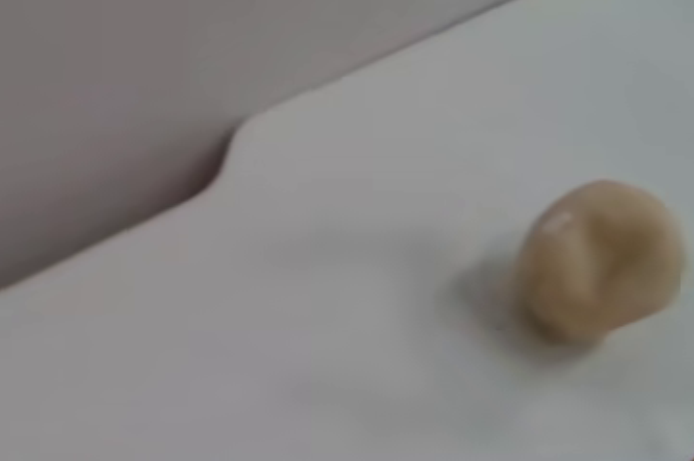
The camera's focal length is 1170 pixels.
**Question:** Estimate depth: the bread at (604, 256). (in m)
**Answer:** 0.428m

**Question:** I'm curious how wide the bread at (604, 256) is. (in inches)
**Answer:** 2.4in

